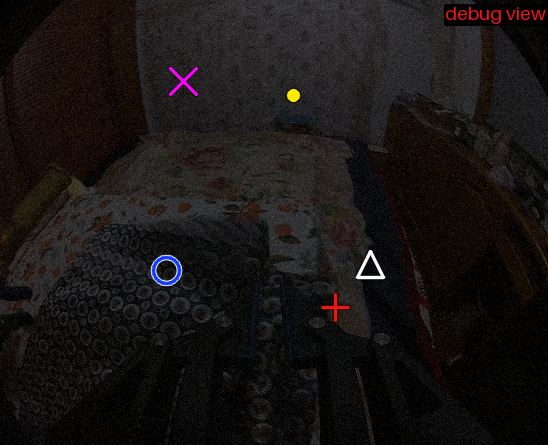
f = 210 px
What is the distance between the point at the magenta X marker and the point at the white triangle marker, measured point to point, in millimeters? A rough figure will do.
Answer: It comes to 2123 millimeters.
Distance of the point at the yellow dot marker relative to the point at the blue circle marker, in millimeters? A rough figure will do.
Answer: Close to 1876 millimeters.
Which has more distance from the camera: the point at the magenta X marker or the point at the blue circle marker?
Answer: Probably the point at the magenta X marker.
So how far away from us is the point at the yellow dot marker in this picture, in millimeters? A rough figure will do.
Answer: Roughly 1594 millimeters from the viewpoint.
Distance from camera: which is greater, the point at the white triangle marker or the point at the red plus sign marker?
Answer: The point at the white triangle marker is more distant.
